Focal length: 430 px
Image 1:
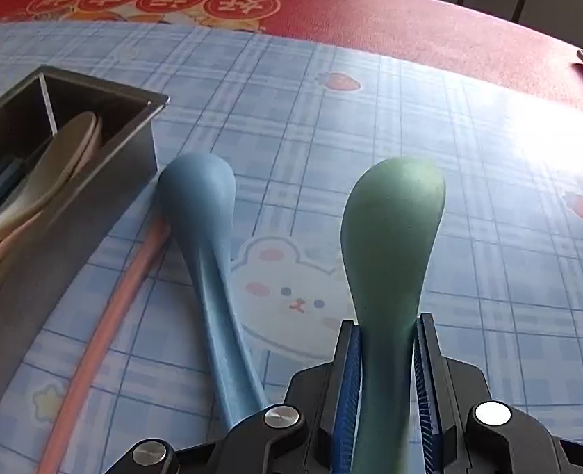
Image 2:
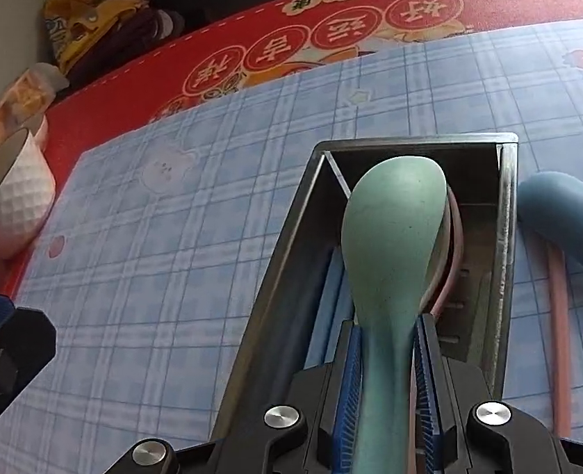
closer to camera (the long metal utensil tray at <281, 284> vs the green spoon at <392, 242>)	The green spoon.
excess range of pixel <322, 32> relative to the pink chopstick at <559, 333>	232 mm.
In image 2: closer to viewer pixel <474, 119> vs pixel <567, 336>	Pixel <567, 336>.
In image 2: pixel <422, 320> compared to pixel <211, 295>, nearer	Pixel <422, 320>.
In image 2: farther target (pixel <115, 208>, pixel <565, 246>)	Pixel <115, 208>.
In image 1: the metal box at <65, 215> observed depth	143 mm.
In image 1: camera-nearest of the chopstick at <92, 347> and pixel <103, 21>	The chopstick at <92, 347>.
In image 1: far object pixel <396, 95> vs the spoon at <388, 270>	Pixel <396, 95>.
